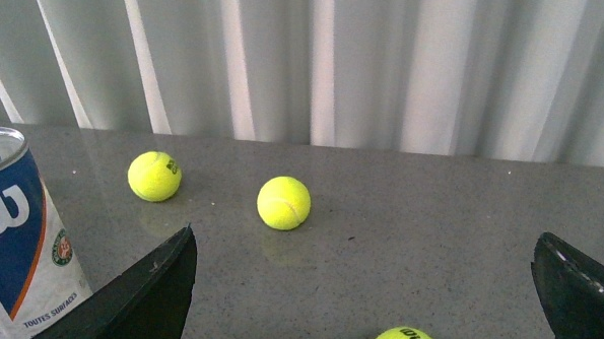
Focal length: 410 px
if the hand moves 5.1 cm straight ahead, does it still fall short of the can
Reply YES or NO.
YES

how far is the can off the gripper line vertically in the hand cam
15.3 cm down

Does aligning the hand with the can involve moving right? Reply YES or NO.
NO

